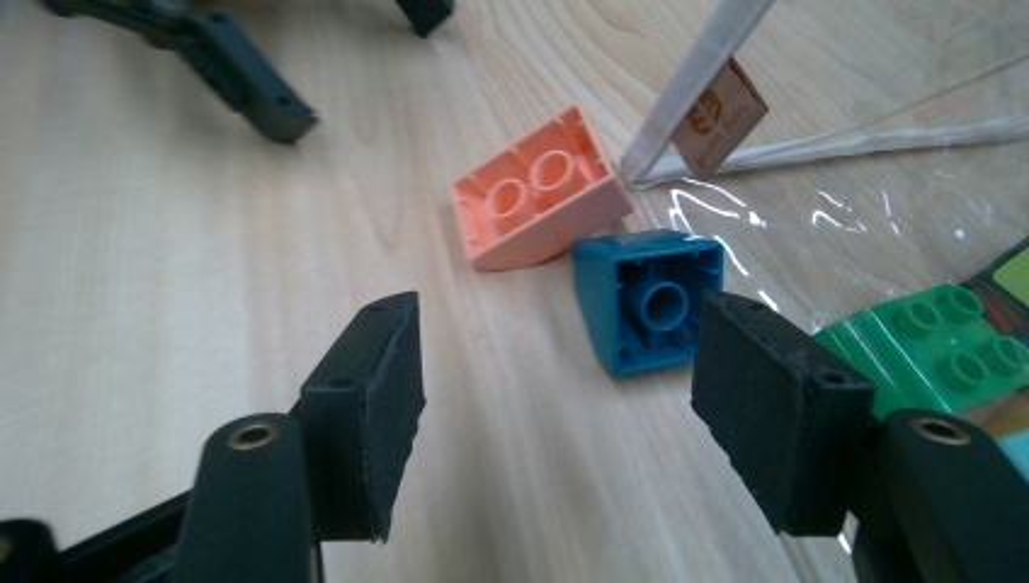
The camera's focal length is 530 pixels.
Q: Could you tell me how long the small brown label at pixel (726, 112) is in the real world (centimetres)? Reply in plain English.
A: Tip to tip, the small brown label at pixel (726, 112) measures about 2.8 centimetres.
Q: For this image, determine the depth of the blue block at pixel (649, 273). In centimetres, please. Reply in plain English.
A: The camera sees the blue block at pixel (649, 273) at a depth of 14.0 centimetres.
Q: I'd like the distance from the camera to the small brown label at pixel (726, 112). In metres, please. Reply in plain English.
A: From the lens, the small brown label at pixel (726, 112) is about 0.143 metres away.
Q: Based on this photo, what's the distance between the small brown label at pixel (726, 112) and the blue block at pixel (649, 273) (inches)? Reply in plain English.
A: The distance of the small brown label at pixel (726, 112) from the blue block at pixel (649, 273) is about 1.9 inches.
